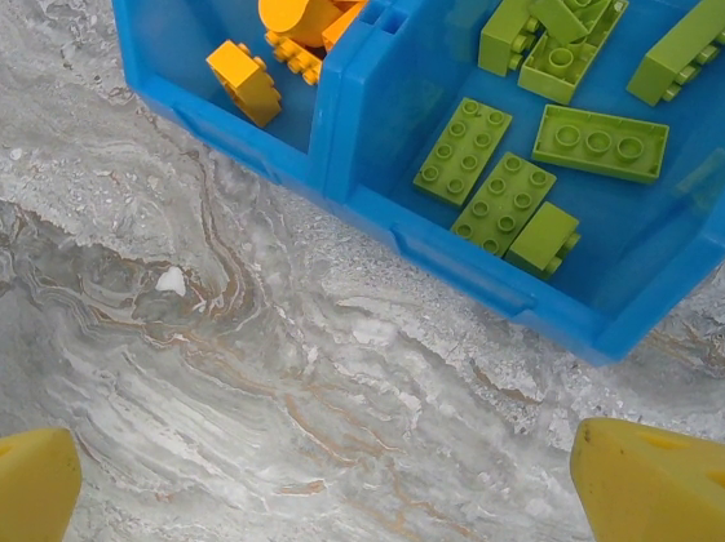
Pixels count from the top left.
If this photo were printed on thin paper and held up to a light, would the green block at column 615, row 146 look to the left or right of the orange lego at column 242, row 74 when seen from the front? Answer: right
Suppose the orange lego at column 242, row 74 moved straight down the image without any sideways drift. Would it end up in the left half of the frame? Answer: yes
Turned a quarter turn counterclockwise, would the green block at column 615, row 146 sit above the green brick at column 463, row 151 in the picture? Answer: yes
